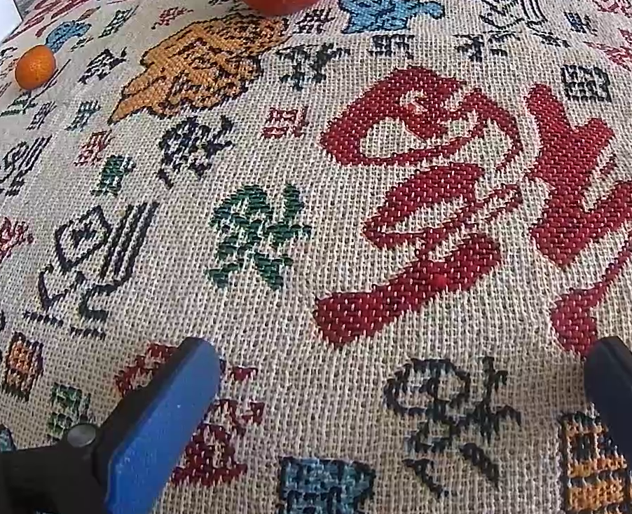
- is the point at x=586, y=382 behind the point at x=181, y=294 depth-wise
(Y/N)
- N
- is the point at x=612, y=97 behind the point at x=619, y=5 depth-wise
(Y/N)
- N
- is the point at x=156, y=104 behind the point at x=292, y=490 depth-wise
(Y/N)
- Y
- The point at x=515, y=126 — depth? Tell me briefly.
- The point at x=515, y=126 sits about 5.7 in away.
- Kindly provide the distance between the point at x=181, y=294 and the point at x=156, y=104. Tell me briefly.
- Roughly 4.2 in in a straight line.
